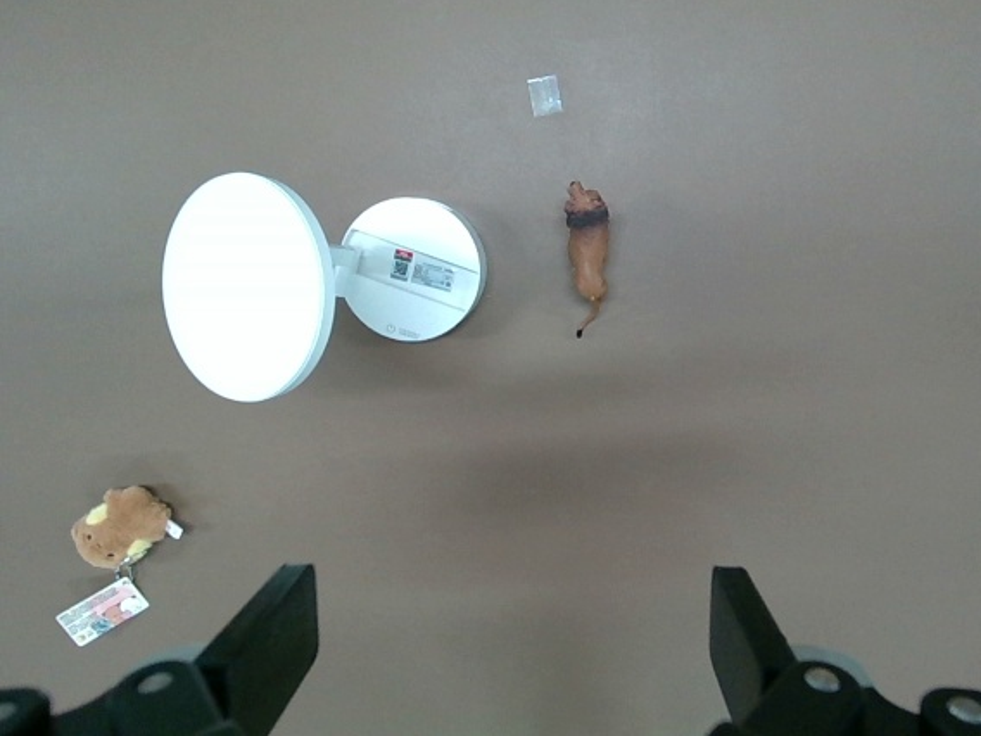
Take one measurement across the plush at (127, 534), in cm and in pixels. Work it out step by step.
Physical size ≈ 5.9 cm
Opposite edges: (98, 505), (146, 553)
Apparent size = √((146 - 98)² + (553 - 505)²) = 68 px
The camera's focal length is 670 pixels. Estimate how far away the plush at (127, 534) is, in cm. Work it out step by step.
Distance = focal length × physical size / apparent size = 670 × 5.9 / 68 = 58.1 cm
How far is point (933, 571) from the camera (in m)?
0.607
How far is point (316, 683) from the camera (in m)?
0.646
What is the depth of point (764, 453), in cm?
59.5
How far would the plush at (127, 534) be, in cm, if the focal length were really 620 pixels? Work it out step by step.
Distance = focal length × physical size / apparent size = 620 × 5.9 / 68 = 53.8 cm
